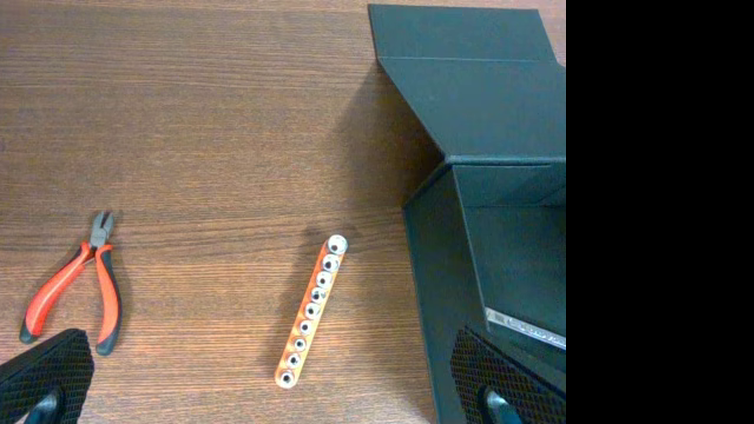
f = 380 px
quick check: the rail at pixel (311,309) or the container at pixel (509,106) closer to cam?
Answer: rail
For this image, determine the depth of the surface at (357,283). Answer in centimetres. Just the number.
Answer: 31.4
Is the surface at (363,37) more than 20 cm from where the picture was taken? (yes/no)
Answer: Yes
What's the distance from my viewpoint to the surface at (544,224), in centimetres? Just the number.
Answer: 34.9
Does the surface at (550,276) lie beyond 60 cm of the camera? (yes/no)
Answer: No
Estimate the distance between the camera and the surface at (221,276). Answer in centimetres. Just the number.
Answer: 30.5
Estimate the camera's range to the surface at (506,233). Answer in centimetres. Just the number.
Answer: 34.2
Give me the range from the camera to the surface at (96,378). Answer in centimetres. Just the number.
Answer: 27.0
